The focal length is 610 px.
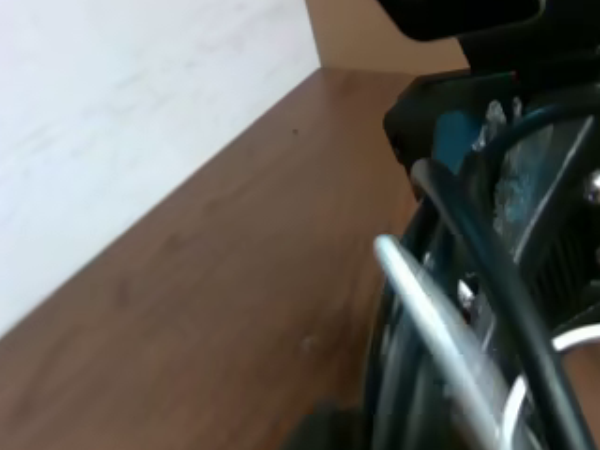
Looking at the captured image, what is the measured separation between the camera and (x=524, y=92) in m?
0.163

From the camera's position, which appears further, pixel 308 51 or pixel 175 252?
pixel 308 51

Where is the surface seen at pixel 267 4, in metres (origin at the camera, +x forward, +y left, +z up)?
(0.901, 0.046, 0.324)

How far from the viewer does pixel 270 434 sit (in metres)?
0.483

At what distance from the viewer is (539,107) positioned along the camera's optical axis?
14.6 cm

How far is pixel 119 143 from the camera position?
724mm

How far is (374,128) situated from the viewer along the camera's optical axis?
836 mm

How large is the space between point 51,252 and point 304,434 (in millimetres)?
653

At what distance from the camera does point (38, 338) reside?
633mm

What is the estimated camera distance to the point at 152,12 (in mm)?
733

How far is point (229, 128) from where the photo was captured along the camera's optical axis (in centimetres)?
87.9

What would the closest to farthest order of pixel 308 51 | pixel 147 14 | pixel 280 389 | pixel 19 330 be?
pixel 280 389, pixel 19 330, pixel 147 14, pixel 308 51

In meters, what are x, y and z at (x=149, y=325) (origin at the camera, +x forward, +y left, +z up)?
(0.615, 0.143, -0.097)

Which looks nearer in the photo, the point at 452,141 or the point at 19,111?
the point at 452,141

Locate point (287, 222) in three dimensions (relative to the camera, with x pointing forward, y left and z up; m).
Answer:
(0.702, 0.011, 0.004)

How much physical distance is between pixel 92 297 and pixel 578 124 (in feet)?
2.001

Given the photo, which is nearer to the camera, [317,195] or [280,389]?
[280,389]

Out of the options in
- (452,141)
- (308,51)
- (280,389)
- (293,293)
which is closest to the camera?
(452,141)

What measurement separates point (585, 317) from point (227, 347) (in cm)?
44.4

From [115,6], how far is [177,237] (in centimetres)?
26.2

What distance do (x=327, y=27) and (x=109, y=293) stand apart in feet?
1.834

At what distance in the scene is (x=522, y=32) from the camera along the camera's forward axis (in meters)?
0.161

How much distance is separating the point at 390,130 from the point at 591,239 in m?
0.068
